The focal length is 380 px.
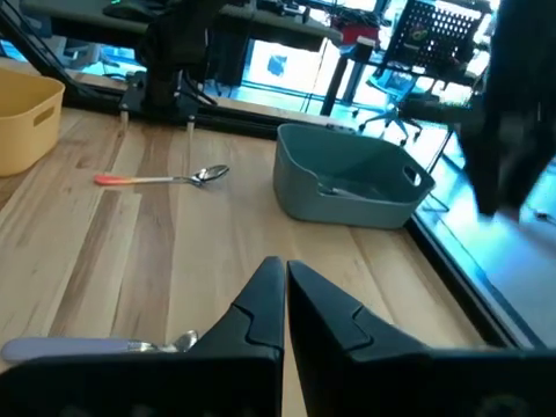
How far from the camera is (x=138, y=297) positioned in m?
0.33

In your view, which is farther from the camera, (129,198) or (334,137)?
(334,137)

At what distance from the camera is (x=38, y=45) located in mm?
533

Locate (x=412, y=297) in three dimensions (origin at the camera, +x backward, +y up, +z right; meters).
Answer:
(-0.425, -0.099, 0.149)

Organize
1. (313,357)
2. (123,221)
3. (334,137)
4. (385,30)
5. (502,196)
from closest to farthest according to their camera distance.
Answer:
1. (313,357)
2. (502,196)
3. (123,221)
4. (334,137)
5. (385,30)

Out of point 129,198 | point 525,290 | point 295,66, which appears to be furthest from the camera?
point 295,66

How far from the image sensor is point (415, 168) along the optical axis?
548mm

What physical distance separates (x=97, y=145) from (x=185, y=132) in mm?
150

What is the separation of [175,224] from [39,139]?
194mm

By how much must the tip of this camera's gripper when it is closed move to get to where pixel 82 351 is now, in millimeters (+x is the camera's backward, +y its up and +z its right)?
(-156, -87, -148)

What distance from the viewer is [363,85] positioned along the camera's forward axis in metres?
3.54

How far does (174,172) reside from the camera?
511mm

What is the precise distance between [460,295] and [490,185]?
7.34 inches

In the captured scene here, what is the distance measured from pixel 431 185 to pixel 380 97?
3.31m

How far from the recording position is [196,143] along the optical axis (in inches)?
23.70

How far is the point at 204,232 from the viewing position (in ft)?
1.39

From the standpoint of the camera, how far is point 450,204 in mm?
2701

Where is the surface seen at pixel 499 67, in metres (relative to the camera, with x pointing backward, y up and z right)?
(-0.272, 0.100, 0.156)

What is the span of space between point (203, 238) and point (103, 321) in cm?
14.4

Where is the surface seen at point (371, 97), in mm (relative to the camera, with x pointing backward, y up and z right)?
(-3579, 1041, 871)

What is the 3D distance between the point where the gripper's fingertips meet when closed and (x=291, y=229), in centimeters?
36.2

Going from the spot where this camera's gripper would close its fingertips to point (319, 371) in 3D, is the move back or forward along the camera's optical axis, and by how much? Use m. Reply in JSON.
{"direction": "back", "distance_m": 0.038}

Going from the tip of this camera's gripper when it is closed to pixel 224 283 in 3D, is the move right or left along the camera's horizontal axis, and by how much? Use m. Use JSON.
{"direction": "left", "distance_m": 0.058}

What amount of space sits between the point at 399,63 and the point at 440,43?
0.24 meters

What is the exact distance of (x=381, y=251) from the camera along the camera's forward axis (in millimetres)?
482

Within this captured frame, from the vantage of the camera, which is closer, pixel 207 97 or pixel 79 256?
pixel 79 256

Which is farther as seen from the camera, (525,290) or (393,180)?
(525,290)
